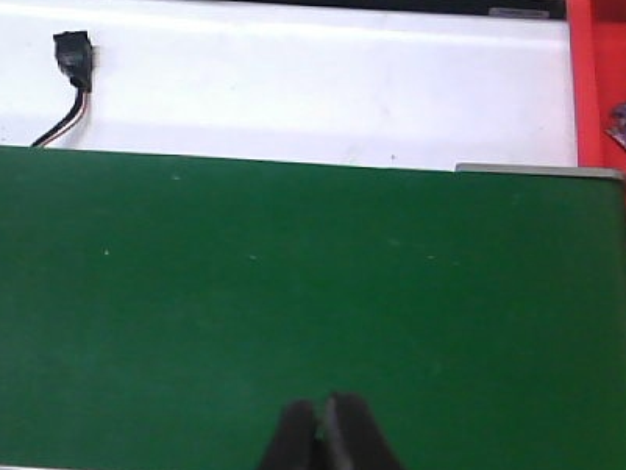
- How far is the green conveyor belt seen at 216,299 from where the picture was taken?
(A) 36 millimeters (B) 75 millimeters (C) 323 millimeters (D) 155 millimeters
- (C)
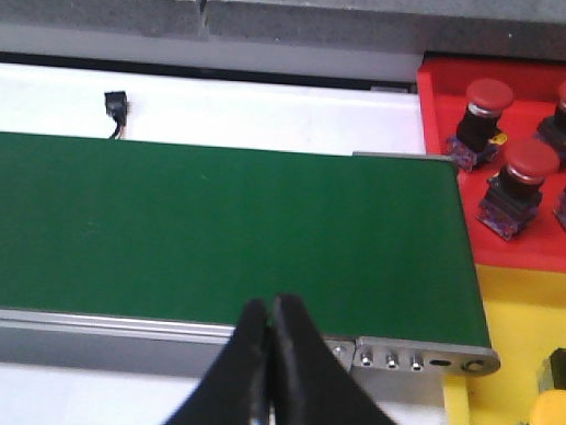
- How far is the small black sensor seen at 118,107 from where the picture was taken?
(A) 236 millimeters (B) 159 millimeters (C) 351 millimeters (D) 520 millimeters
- (D)
